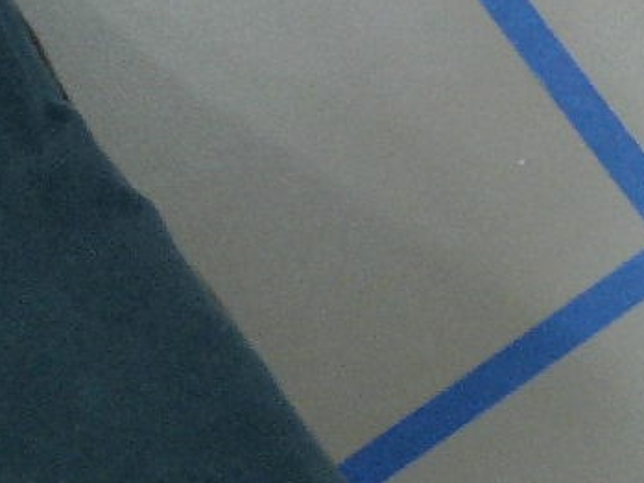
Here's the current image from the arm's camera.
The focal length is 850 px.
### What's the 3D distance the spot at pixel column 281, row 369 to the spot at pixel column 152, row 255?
About 1.8 inches.

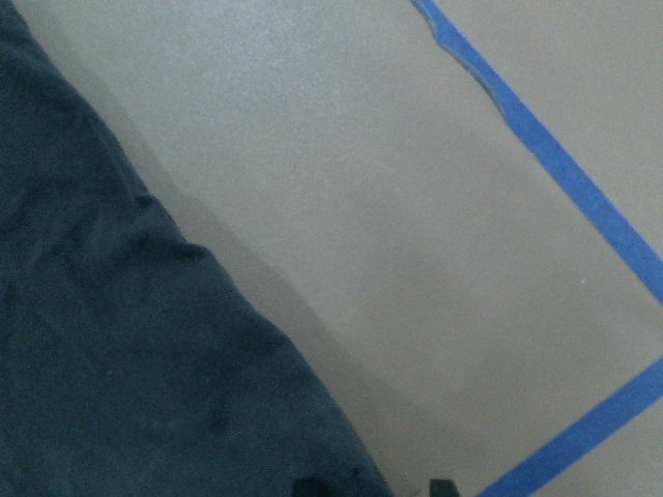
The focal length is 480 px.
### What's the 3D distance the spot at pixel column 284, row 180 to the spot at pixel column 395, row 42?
About 2.8 inches.

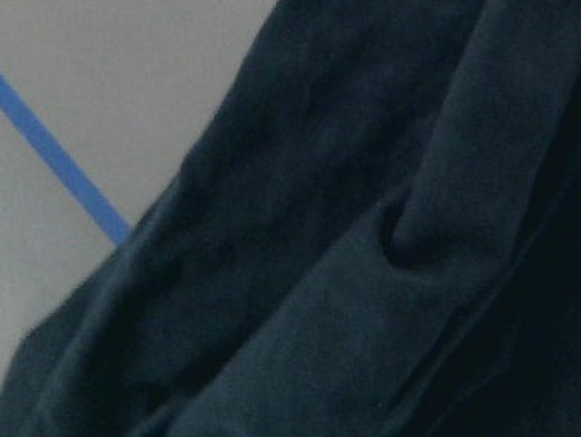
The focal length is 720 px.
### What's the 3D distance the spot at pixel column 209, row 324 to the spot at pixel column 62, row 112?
About 3.9 inches.

